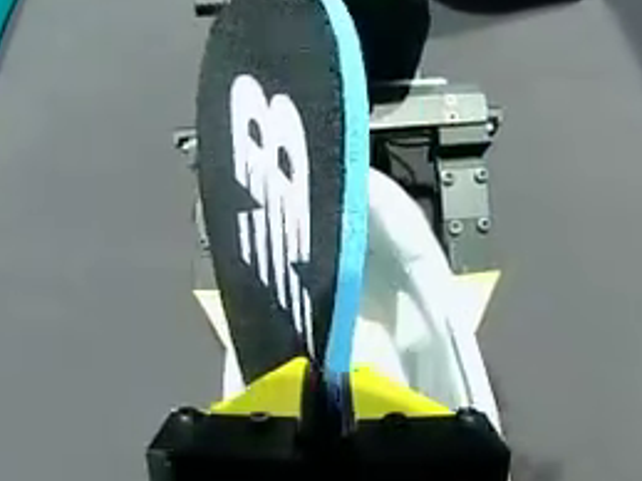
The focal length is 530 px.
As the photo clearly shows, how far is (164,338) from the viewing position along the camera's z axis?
0.834 feet

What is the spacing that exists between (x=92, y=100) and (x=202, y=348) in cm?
18.0

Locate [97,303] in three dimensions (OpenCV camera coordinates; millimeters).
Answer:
(-119, 36, 263)

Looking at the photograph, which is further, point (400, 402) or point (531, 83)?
point (531, 83)

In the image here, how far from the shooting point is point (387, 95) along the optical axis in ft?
0.654

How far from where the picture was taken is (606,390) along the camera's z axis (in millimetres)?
226

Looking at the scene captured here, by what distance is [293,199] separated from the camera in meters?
0.115

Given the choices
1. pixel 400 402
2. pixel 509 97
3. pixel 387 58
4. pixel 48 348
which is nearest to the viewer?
pixel 400 402

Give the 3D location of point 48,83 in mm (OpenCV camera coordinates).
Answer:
(-194, -104, 323)

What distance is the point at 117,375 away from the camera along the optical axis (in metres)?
0.248

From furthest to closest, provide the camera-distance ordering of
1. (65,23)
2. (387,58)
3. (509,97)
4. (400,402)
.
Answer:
(65,23) > (509,97) > (387,58) > (400,402)

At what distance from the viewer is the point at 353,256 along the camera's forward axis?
0.103 meters

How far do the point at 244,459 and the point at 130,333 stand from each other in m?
0.199

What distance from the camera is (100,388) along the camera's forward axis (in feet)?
0.807

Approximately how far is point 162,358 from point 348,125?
192 mm

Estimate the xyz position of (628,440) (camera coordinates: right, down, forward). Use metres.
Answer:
(0.148, 0.104, 0.215)

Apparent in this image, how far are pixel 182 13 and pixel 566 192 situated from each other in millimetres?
278

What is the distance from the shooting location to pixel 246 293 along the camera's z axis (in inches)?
5.60

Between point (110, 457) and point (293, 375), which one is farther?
point (110, 457)

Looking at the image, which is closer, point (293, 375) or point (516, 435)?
point (293, 375)

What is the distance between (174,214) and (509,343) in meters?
0.186

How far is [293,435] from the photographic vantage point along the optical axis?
0.277ft

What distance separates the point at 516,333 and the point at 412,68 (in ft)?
0.449
